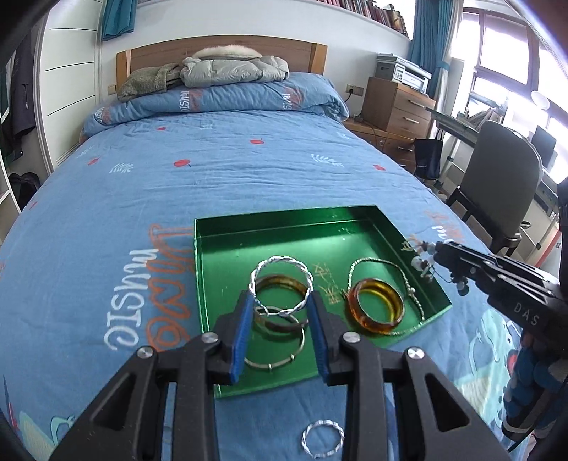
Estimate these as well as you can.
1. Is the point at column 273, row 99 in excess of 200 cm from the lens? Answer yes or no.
no
